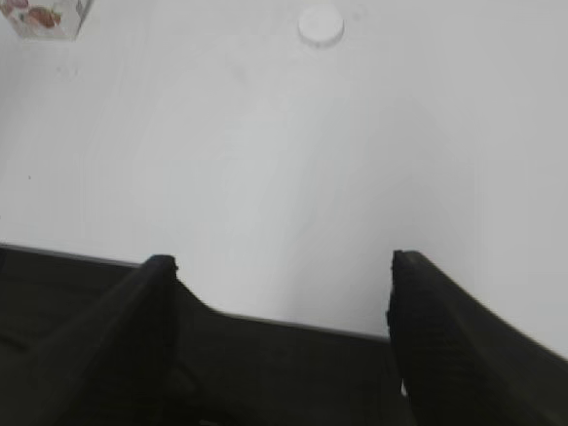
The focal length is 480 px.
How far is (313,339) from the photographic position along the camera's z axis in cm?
54.7

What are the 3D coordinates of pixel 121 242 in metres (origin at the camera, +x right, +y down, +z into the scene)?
(-0.119, 0.021, 0.355)

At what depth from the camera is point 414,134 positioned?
1.220 feet

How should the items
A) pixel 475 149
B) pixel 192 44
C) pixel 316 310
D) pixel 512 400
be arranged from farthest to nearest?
pixel 192 44 > pixel 475 149 > pixel 316 310 > pixel 512 400

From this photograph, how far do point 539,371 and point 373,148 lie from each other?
30.9cm

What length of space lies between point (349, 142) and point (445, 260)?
114mm

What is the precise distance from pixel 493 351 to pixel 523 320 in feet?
0.91

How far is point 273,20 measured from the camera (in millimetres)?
418

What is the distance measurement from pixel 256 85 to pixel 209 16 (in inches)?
3.42

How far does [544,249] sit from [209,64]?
0.30 metres

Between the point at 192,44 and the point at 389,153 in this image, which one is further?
the point at 192,44

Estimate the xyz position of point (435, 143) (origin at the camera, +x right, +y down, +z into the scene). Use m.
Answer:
(0.117, -0.054, 0.368)

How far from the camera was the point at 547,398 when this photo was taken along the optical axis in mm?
64

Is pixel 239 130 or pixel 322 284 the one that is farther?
pixel 239 130

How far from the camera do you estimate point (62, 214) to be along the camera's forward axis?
36.5 centimetres

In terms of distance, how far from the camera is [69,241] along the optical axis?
0.36 metres

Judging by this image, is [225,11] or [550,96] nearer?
[550,96]

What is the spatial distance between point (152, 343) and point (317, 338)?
0.46 metres

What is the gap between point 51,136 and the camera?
1.279 ft

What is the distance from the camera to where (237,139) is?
1.246 ft

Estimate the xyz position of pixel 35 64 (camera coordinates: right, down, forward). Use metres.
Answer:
(-0.216, -0.129, 0.415)

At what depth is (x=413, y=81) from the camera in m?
0.39

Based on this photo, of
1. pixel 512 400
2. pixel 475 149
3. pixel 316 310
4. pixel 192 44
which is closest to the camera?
pixel 512 400
